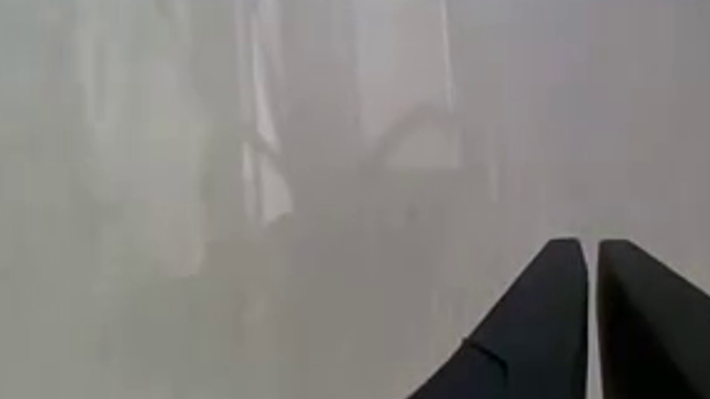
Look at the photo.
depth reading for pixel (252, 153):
17 centimetres.
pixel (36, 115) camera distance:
18 centimetres.
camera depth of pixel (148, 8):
17 centimetres.
